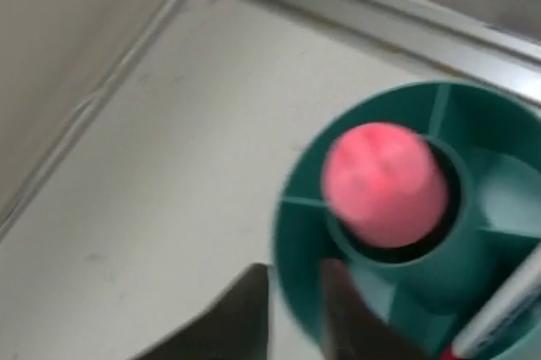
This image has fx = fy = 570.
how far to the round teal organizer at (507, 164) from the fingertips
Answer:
8.2 in.
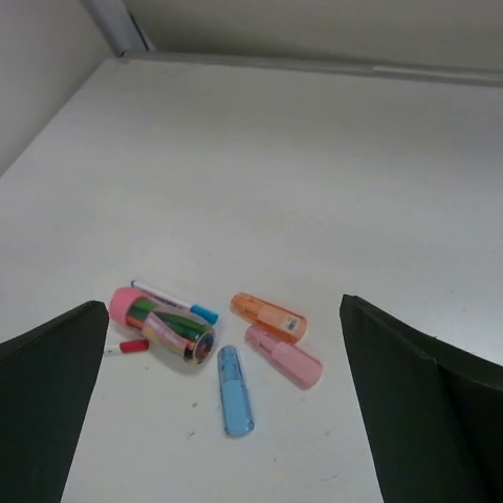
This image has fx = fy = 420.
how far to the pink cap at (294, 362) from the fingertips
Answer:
10.1 in.
